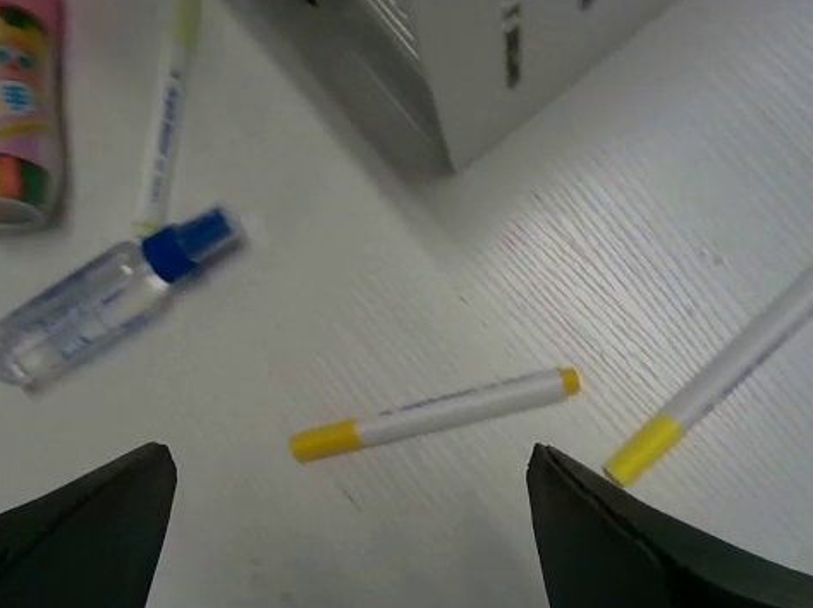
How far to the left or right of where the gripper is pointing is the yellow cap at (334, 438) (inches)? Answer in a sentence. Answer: For the fingers to line up with the yellow cap at (334, 438), the hand should shift 0.5 inches left.
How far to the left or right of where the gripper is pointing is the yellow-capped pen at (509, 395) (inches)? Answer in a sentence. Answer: For the fingers to line up with the yellow-capped pen at (509, 395), the hand should shift 2.3 inches right.
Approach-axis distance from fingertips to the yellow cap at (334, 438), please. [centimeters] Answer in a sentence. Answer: The axial distance from the jaws to the yellow cap at (334, 438) is 8.3 centimeters.
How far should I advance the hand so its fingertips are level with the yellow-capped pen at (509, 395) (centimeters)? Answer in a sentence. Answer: The forward distance from the fingertips along the approach axis to the yellow-capped pen at (509, 395) is 9.0 centimeters.
